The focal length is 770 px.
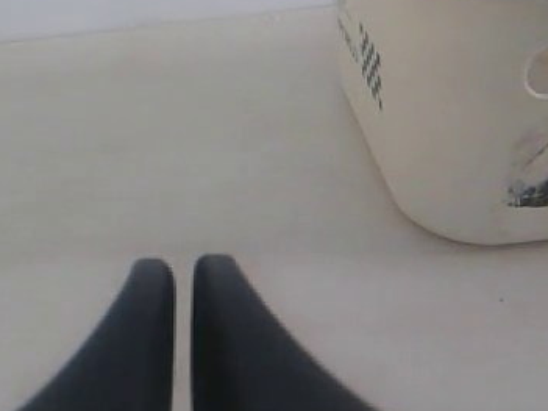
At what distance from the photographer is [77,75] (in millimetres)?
608

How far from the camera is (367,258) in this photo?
0.415 meters

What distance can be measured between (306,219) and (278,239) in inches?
0.94

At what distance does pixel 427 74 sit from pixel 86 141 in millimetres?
260

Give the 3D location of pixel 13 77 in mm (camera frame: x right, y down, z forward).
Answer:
(-216, -106, 613)

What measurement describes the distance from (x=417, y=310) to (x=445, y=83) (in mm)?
109

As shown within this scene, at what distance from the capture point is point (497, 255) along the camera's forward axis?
415 millimetres

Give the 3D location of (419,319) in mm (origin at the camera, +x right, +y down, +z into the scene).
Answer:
(68, 53, 381)

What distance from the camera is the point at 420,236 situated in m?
0.426

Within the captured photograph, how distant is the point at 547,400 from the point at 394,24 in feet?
0.580

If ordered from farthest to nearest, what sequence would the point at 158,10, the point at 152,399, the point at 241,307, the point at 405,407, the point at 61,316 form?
the point at 158,10 → the point at 61,316 → the point at 405,407 → the point at 241,307 → the point at 152,399

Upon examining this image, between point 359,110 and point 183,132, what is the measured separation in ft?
0.398

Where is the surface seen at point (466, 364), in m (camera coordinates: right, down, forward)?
(0.083, 0.069, 0.360)

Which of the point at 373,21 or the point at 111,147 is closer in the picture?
the point at 373,21

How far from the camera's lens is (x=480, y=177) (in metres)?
0.384

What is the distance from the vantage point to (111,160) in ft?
1.655

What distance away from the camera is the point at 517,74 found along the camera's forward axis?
343 mm

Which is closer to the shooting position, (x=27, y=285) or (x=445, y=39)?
(x=445, y=39)

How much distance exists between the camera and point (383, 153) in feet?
1.477

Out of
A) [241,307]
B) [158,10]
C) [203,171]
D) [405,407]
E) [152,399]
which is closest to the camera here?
[152,399]

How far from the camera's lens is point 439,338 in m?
0.372

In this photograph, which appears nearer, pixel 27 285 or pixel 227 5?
pixel 27 285

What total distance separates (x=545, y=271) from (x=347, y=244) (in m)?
0.096
